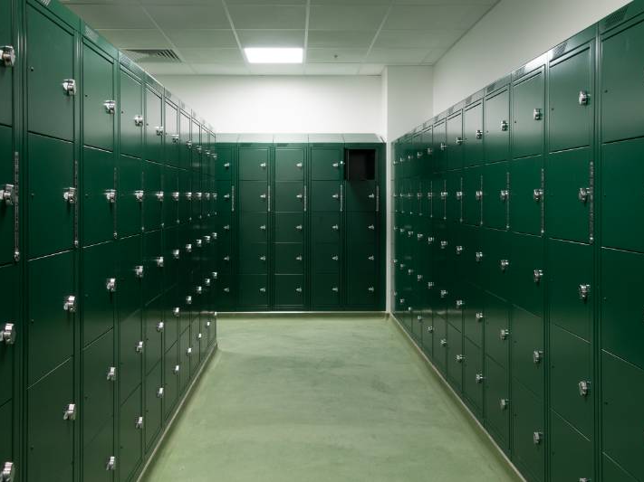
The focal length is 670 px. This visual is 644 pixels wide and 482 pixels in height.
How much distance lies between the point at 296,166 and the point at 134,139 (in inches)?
204

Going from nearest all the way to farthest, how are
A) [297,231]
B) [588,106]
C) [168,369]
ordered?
[588,106]
[168,369]
[297,231]

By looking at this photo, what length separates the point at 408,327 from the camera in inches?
280

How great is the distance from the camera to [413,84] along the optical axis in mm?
8417

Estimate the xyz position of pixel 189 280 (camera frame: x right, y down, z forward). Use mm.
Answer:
(-993, 299, 5042)

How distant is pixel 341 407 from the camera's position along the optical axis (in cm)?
499

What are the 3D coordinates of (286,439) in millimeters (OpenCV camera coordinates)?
(-227, 1275, 4322)

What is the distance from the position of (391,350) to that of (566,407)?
4026mm

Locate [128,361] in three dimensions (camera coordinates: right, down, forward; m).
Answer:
(-0.93, 0.58, 3.22)

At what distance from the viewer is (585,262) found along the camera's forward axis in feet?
8.64

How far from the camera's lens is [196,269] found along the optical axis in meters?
5.38

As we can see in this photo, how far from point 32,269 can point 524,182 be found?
2335 millimetres

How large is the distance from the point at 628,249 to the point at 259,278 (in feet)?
21.3

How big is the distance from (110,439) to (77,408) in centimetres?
53

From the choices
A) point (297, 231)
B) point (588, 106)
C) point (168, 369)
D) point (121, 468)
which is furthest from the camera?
point (297, 231)

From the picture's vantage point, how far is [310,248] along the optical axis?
8.48 m

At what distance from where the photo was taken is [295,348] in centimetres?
692

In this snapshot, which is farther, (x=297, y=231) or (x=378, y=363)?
(x=297, y=231)

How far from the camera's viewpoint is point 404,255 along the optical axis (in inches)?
290

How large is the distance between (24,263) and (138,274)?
1.44 metres

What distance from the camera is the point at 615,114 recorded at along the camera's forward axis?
92.8 inches

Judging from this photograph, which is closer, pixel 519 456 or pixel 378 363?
pixel 519 456

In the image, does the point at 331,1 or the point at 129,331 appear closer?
the point at 129,331
